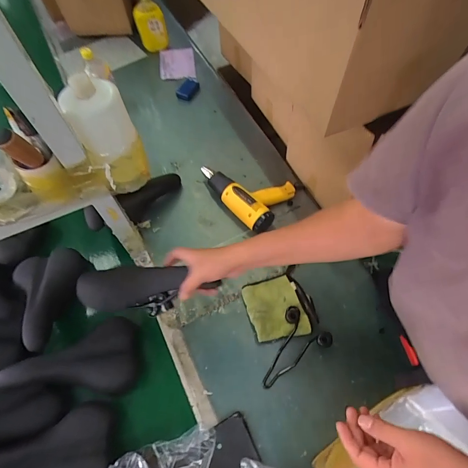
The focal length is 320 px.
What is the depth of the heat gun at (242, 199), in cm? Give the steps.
Edges: (202, 172), (296, 189)
Real size ≈ 28.6 cm
Apparent size = √((296 - 202)² + (189 - 172)²) = 96 px
Distance from the camera = focal length × real size / apparent size = 320 × 28.6 / 96 = 95.3 cm
